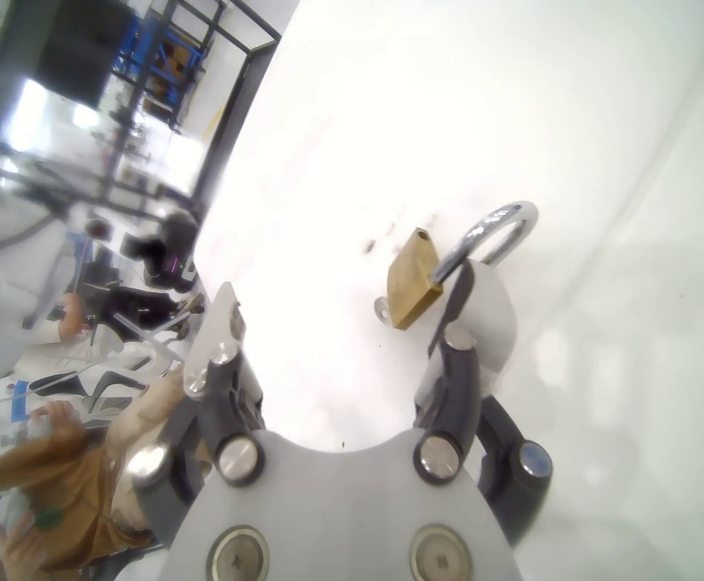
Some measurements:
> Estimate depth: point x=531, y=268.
I'd estimate 12 cm.
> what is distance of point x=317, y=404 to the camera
Roughly 20 cm from the viewpoint.
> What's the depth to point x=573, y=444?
About 10 cm from the camera.
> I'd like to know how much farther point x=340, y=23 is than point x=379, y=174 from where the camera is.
Just about 7 cm.
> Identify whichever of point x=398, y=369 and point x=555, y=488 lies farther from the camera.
Looks like point x=398, y=369.
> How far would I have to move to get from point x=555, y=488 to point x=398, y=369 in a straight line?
They're about 9 cm apart.
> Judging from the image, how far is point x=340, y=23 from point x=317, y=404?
Roughly 37 cm.
